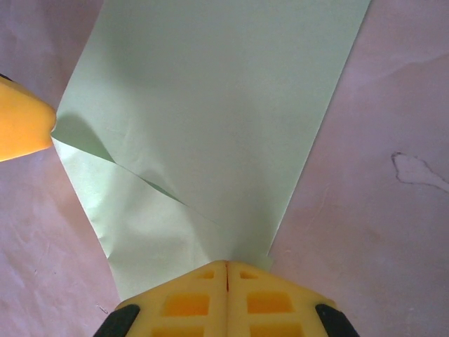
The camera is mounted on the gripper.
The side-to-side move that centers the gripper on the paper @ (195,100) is 1.1 centimetres to the left.
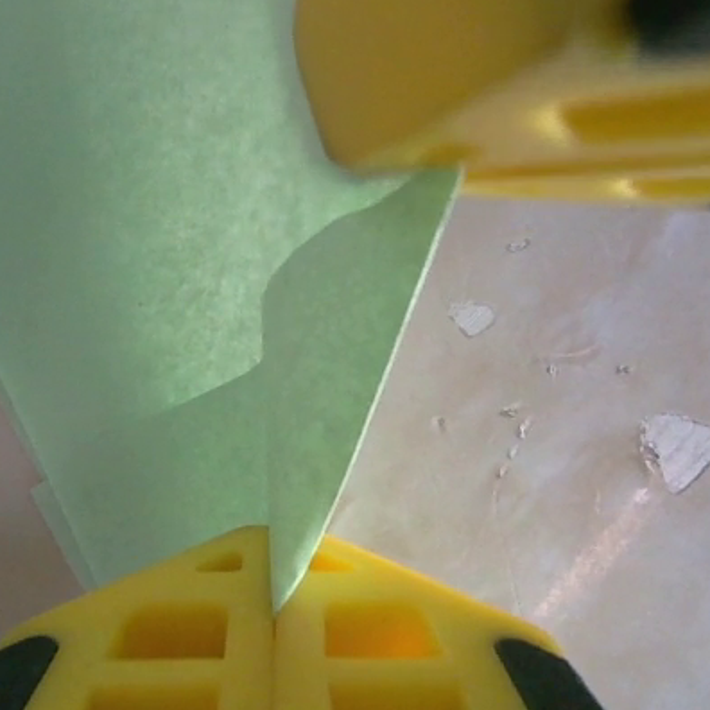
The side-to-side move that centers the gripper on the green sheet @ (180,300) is 1.6 centimetres to the left.
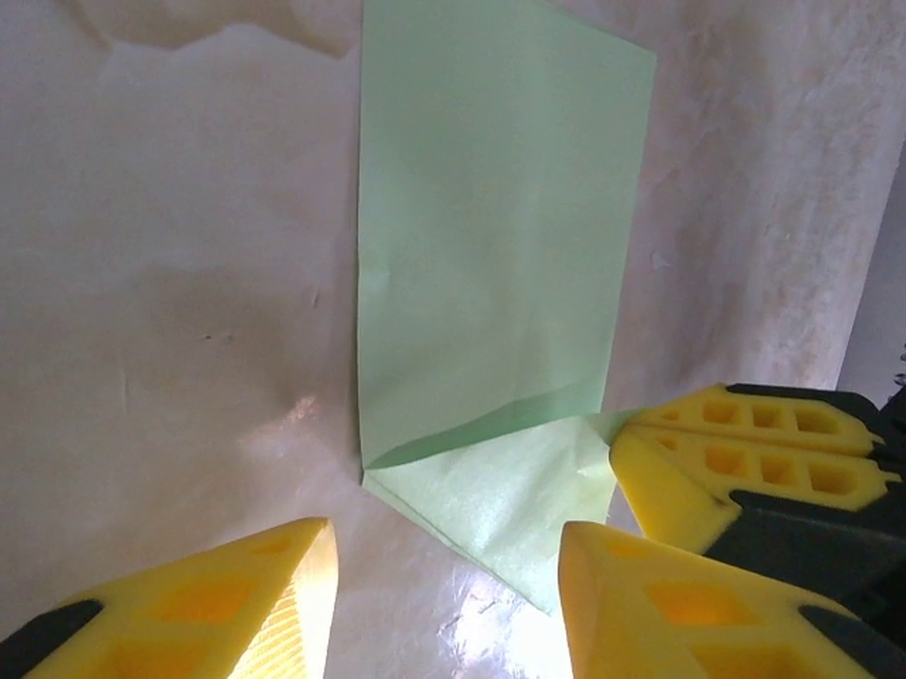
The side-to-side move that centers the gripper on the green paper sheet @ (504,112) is 1.2 centimetres to the right.
